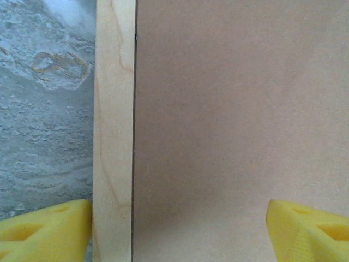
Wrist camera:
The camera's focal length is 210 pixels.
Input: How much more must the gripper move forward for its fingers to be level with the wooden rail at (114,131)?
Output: Something like 9 millimeters.
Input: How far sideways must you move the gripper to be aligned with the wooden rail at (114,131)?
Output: 27 millimeters left, roughly.
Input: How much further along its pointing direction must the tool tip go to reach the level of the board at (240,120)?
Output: Roughly 50 millimeters ahead of the tips.
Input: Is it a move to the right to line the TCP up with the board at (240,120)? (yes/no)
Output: Yes
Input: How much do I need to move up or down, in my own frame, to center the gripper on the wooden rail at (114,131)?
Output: The wooden rail at (114,131) is 34 millimeters up.
